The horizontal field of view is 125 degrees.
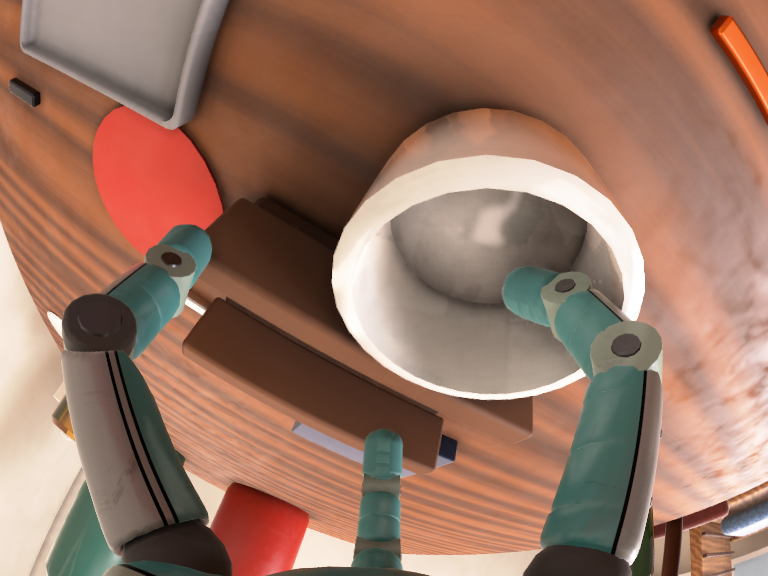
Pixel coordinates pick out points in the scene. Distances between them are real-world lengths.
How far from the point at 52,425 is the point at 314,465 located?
1.41m

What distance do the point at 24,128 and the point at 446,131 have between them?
33.2 centimetres

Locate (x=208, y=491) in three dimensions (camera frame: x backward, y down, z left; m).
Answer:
(-1.624, 1.176, 1.014)

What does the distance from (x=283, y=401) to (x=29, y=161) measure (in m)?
0.31

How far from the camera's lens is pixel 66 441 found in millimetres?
1057

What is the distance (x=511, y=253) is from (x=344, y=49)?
0.332 feet

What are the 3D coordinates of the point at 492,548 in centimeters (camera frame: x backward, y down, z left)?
(-65.1, 62.0, -25.8)

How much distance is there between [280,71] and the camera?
11.5cm

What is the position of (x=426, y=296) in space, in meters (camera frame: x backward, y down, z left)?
(-0.153, 0.004, -0.019)

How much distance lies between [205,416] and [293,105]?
43.6 centimetres

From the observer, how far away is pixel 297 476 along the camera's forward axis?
1.616 feet

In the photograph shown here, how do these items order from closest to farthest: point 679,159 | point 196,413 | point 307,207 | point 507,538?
point 679,159, point 307,207, point 196,413, point 507,538

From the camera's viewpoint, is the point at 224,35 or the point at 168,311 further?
the point at 224,35

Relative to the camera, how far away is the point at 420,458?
0.20 m

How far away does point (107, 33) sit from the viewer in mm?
103

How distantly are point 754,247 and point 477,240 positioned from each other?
14.6 cm

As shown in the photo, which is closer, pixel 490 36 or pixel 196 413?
pixel 490 36

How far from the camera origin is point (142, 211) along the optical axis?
0.18 meters

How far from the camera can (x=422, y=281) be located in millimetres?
157

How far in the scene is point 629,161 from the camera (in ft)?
0.34

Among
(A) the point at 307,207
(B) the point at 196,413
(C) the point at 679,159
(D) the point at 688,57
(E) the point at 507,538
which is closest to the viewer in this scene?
(D) the point at 688,57

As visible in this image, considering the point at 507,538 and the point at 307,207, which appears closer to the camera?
the point at 307,207

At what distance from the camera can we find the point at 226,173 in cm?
15.3
